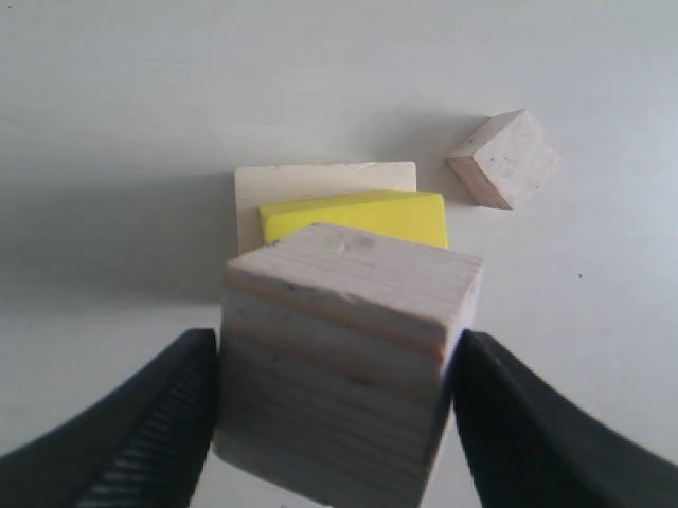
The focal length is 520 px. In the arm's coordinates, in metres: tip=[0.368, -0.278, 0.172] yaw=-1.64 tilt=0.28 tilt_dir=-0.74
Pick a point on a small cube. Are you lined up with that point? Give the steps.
Small cube: pixel (506, 159)
Going straight down, the gripper lands at: (344, 369)
Offset right in the image ≈ 0.117 m
Offset up in the image ≈ 0.047 m
Image right, in the arm's axes = (cos(yaw), sin(yaw)) = (cos(-1.64), sin(-1.64)) = (-0.069, -0.998)
Image up, in the arm's axes = (-sin(yaw), cos(yaw)) = (0.998, -0.069)
Move = offset right * image right + offset up * image up = 0.117 * (-0.069, -0.998) + 0.047 * (0.998, -0.069) = (0.039, -0.120) m
Goal = tip + move = (0.368, -0.278) + (0.039, -0.120) = (0.407, -0.398) m
Length of the move = sqrt(0.039^2 + (-0.120)^2) = 0.126 m
Lined up (within 0.02 m)? 0.126 >= 0.02, so no
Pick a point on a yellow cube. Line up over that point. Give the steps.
Yellow cube: pixel (396, 214)
Going straight down, the gripper lands at: (344, 369)
Offset right in the image ≈ 0.027 m
Offset up in the image ≈ 0.030 m
Image right, in the arm's axes = (cos(yaw), sin(yaw)) = (cos(-1.64), sin(-1.64)) = (-0.069, -0.998)
Image up, in the arm's axes = (-sin(yaw), cos(yaw)) = (0.998, -0.069)
Move = offset right * image right + offset up * image up = 0.027 * (-0.069, -0.998) + 0.030 * (0.998, -0.069) = (0.028, -0.029) m
Goal = tip + move = (0.368, -0.278) + (0.028, -0.029) = (0.396, -0.307) m
Length of the move = sqrt(0.028^2 + (-0.029)^2) = 0.040 m
Lined up to begin with (within 0.02 m)? 0.040 >= 0.02, so no
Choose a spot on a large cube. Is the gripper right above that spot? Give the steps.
Large cube: pixel (344, 318)
Going straight down, the gripper lands at: (344, 369)
Offset right in the image ≈ -0.004 m
Offset up in the image ≈ 0.019 m
Image right, in the arm's axes = (cos(yaw), sin(yaw)) = (cos(-1.64), sin(-1.64)) = (-0.069, -0.998)
Image up, in the arm's axes = (-sin(yaw), cos(yaw)) = (0.998, -0.069)
Move = offset right * image right + offset up * image up = -0.004 * (-0.069, -0.998) + 0.019 * (0.998, -0.069) = (0.019, 0.003) m
Goal = tip + move = (0.368, -0.278) + (0.019, 0.003) = (0.387, -0.275) m
Length of the move = sqrt(0.019^2 + 0.003^2) = 0.019 m
Lined up (within 0.02 m)? 0.019 < 0.02, so yes
